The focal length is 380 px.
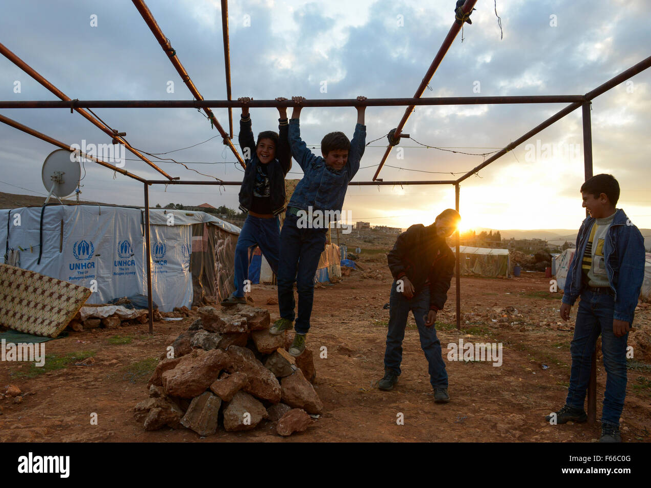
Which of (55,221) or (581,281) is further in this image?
(55,221)

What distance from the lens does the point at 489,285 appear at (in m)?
21.8

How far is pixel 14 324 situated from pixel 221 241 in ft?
22.1

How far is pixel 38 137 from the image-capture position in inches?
185

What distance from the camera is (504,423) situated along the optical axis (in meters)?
3.55

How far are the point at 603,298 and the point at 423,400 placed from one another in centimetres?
202

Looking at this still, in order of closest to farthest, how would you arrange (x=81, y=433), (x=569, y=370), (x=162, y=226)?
1. (x=81, y=433)
2. (x=569, y=370)
3. (x=162, y=226)

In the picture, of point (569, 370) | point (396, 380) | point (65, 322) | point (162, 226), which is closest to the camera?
point (396, 380)

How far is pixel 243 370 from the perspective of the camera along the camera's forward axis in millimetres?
3618

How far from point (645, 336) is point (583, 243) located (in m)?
5.28

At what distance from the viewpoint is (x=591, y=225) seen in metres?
3.46

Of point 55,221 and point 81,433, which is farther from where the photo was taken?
point 55,221

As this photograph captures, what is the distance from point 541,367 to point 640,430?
89.0 inches

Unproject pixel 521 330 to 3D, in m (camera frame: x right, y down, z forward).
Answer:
(4.23, 1.87, 8.33)

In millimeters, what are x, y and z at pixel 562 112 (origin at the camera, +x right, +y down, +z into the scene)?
(2421, -1341, 3928)

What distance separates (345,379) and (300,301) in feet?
5.87

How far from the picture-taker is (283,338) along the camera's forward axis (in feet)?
13.3

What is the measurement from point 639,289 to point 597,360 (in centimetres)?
385

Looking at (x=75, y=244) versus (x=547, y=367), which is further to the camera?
(x=75, y=244)

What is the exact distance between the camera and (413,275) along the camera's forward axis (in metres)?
4.27

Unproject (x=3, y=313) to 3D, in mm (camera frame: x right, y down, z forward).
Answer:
(-6526, 1404, 7775)

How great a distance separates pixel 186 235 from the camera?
11782 mm

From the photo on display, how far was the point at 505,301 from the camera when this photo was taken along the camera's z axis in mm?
14390
